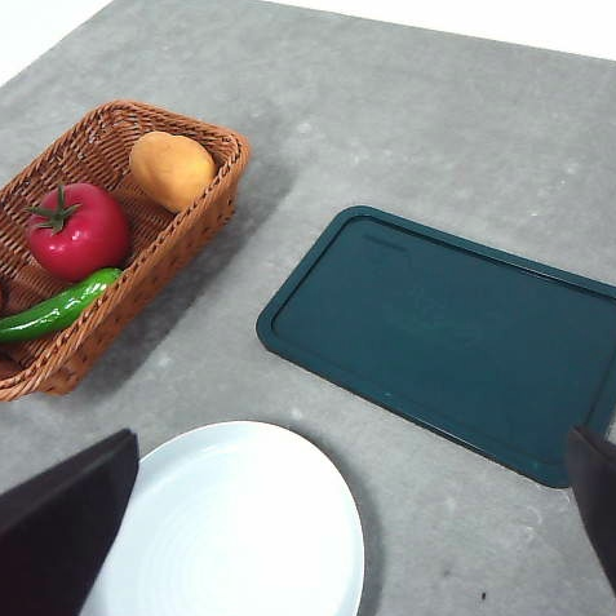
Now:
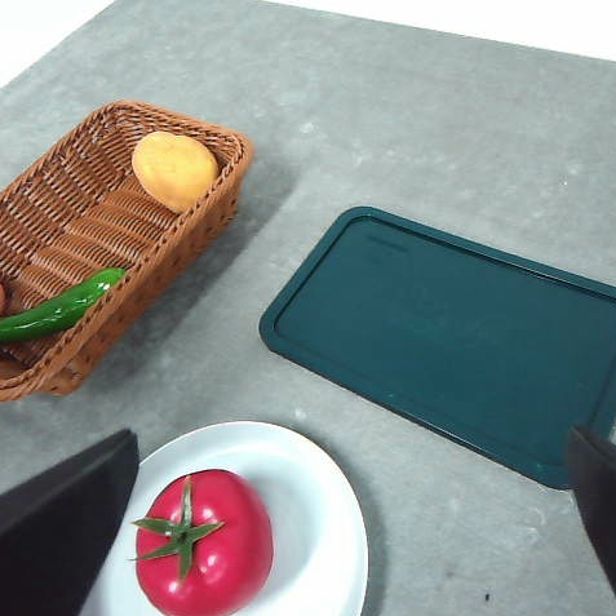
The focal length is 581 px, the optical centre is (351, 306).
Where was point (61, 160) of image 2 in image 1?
[58, 161]
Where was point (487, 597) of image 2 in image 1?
[483, 596]
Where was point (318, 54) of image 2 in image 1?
[316, 54]
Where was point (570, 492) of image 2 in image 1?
[567, 491]
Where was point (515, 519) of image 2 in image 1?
[512, 518]
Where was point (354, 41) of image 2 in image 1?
[352, 41]
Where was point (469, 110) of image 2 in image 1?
[466, 109]
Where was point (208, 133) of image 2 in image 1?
[205, 133]
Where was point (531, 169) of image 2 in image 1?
[528, 168]
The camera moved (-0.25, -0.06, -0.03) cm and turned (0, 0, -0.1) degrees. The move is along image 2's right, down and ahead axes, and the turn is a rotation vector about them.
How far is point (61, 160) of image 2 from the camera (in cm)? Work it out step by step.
Match in image 1: (58, 161)
Lens distortion: small
Corrected for the turn = (58, 161) rotated by (0, 0, 0.1) degrees = (58, 160)
Parallax in x = 58 - 61 = -3 px, too small to triangulate
Estimated depth ≈ 55.5 cm
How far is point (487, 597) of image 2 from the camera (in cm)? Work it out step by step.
Match in image 1: (483, 596)
Lens distortion: small
Corrected for the turn = (483, 596) rotated by (0, 0, 0.1) degrees = (482, 596)
Parallax in x = 482 - 487 = -5 px, too small to triangulate
Estimated depth ≈ 34.3 cm
